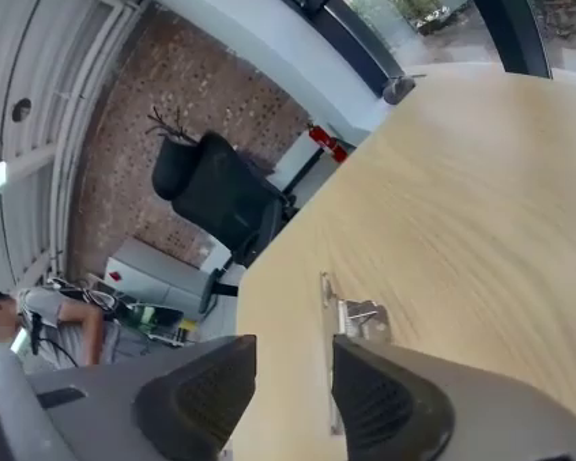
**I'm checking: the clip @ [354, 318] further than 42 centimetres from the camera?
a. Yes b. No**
b

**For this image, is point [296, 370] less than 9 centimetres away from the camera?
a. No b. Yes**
a

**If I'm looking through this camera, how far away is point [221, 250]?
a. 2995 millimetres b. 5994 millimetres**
a

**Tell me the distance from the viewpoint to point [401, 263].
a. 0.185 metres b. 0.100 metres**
a

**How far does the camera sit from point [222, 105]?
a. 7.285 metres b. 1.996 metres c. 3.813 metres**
b

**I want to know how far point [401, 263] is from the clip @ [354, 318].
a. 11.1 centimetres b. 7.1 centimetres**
b

